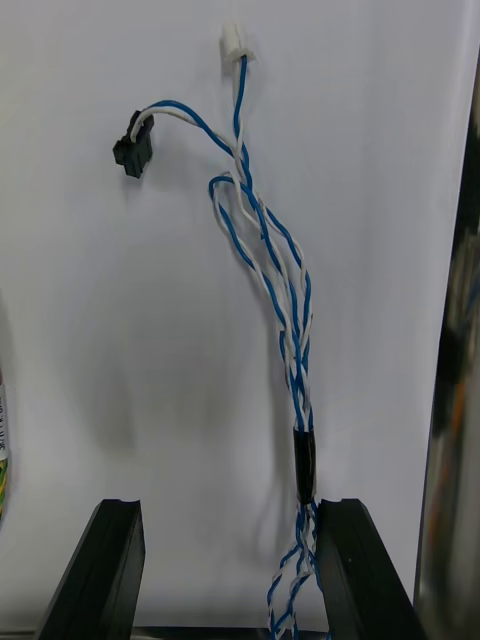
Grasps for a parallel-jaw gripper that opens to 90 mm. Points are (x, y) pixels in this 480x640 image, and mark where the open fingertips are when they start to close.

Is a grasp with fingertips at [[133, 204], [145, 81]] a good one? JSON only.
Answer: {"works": false, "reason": "slips"}

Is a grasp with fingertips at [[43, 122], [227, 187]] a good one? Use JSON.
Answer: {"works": true}

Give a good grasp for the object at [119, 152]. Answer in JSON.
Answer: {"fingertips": [[82, 126], [194, 164]]}

